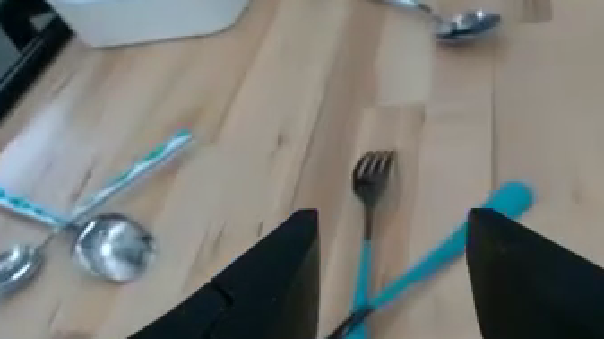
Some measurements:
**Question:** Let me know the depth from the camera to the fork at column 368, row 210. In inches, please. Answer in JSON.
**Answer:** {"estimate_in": 13.2}

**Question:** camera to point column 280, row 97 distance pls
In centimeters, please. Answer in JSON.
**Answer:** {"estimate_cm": 44.6}

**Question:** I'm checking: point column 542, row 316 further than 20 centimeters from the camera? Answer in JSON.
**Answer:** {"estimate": false}

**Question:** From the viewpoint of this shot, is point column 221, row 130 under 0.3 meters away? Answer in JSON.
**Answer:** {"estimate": false}

